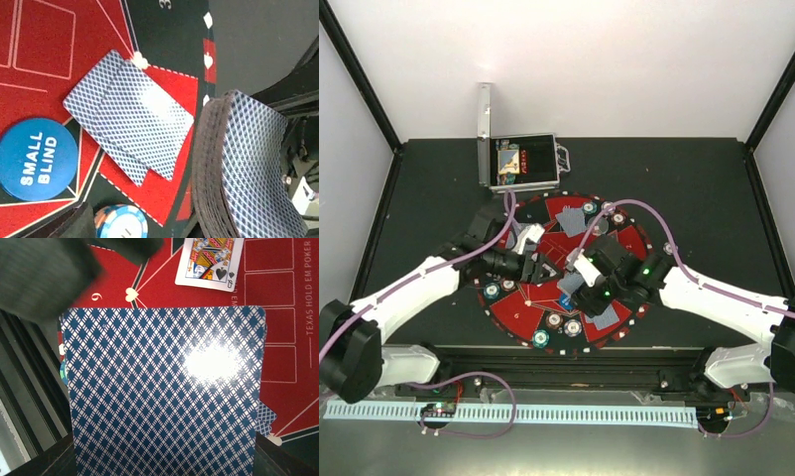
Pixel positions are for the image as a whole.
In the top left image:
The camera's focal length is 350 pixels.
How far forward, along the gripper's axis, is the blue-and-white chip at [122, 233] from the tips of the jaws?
Around 10.0 cm forward.
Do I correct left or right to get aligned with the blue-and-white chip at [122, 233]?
The blue-and-white chip at [122, 233]? left.
